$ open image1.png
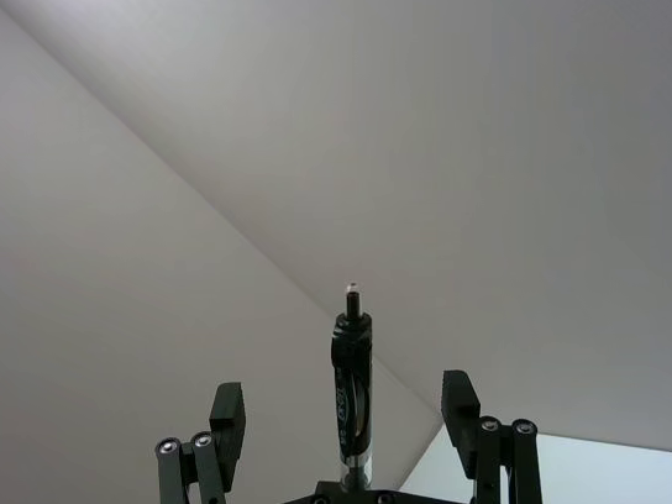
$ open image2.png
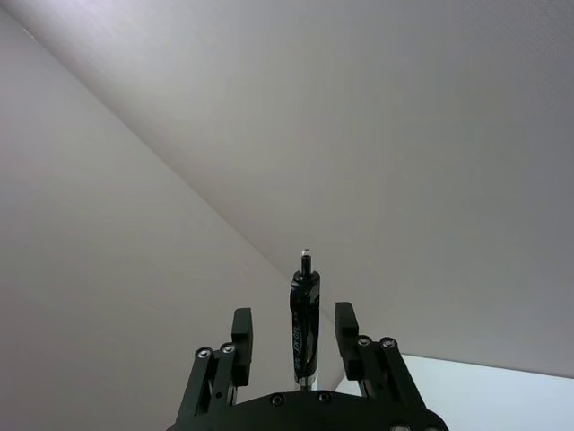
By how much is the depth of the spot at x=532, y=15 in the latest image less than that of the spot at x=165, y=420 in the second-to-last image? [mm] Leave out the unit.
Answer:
518
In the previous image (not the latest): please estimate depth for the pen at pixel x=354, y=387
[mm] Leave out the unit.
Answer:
154
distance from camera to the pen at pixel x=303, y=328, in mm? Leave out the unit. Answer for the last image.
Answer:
159
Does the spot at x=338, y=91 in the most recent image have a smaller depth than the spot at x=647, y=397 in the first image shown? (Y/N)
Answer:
Y
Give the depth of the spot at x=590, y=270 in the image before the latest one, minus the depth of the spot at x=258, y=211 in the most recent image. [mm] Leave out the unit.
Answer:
-315
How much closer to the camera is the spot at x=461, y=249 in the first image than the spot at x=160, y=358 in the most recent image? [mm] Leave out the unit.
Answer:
255
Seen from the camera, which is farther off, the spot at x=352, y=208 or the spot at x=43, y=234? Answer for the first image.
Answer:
spot at x=43, y=234
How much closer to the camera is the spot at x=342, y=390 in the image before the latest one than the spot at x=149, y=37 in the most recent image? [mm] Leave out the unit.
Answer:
334
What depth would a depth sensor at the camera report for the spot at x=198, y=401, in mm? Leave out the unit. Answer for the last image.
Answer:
117
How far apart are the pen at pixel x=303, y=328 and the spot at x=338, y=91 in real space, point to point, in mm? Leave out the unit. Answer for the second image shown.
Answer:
246
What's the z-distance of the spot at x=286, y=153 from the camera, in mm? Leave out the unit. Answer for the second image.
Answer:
469
